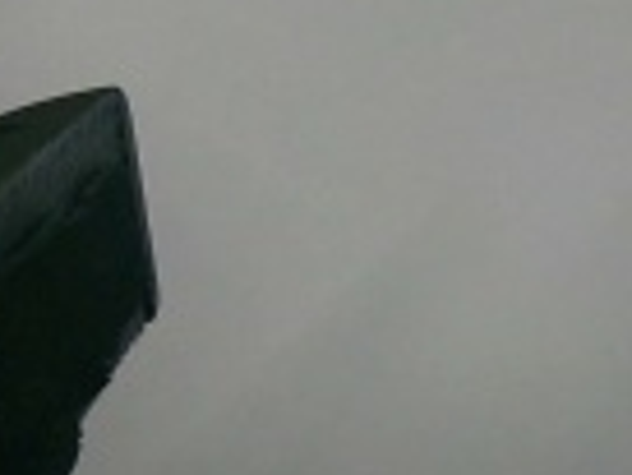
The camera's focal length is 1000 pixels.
Input: If I'm looking through this camera, how far away is pixel 256,334? Roughly is fine.
Output: 168 mm
Input: What distance separates pixel 76,375 from the camera? Roughly is fine.
Output: 87 mm
Input: In terms of depth, which comes first from the camera: pixel 265,209 or pixel 2,297?
Output: pixel 2,297
